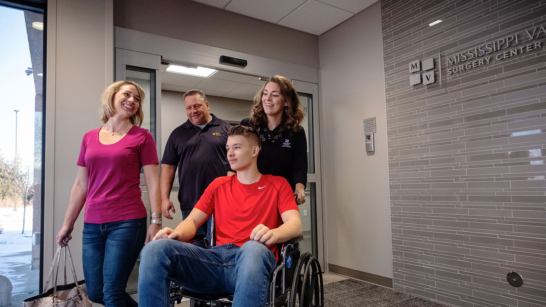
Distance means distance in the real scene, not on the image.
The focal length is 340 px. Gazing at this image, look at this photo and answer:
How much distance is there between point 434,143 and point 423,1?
1.26 m

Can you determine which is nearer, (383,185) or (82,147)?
(82,147)

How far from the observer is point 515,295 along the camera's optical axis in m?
2.29

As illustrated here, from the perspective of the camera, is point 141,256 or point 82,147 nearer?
point 141,256

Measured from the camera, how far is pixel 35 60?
2572 mm

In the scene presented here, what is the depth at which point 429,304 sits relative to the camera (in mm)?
2725

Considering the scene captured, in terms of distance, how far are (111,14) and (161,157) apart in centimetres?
138

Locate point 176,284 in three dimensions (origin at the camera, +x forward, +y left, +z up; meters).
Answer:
(1.35, 0.39, -0.52)

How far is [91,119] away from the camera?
8.54 feet

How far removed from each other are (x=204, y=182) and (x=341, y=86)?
2.14m

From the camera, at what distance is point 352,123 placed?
3635 millimetres

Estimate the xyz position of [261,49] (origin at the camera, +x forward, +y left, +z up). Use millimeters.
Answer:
(3723, 124, 1144)

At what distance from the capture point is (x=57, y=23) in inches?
99.9

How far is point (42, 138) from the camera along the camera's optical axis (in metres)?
2.54

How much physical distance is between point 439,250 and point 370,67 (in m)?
1.85

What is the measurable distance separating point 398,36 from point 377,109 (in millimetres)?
702

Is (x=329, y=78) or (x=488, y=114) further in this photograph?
(x=329, y=78)

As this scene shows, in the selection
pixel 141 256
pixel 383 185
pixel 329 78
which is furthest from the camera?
pixel 329 78

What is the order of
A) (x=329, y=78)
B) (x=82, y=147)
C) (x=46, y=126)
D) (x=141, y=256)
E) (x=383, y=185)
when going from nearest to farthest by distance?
(x=141, y=256) → (x=82, y=147) → (x=46, y=126) → (x=383, y=185) → (x=329, y=78)

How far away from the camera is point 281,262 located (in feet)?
4.67

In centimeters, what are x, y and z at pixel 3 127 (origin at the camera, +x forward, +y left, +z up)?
(244, 194, 19)

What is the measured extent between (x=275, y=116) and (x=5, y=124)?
198 centimetres

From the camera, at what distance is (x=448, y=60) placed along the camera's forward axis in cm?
275
